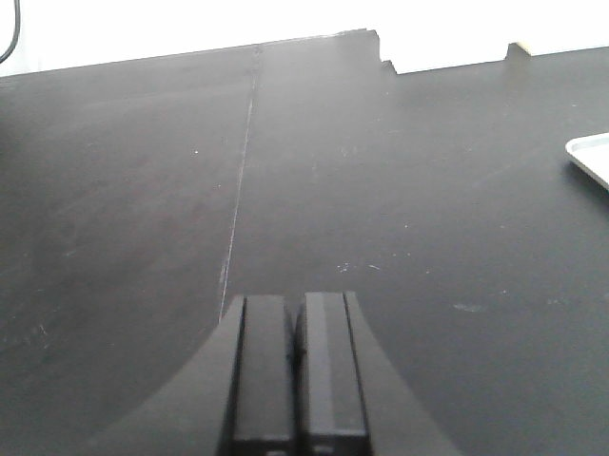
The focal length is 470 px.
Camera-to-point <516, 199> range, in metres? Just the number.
0.357
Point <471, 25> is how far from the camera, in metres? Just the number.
0.528
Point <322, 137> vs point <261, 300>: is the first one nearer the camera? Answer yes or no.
No.
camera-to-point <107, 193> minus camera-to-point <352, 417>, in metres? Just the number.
0.372
